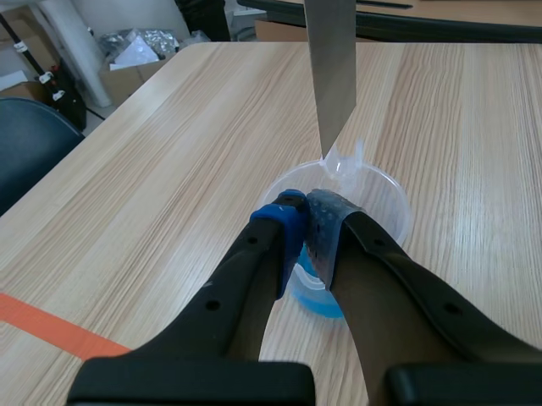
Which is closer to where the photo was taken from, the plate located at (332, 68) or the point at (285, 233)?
point at (285, 233)
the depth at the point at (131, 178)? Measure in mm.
402
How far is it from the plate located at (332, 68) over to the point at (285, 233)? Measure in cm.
9
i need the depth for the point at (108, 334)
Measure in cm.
27
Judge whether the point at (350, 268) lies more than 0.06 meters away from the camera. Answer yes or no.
Yes.
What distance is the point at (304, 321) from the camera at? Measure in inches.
10
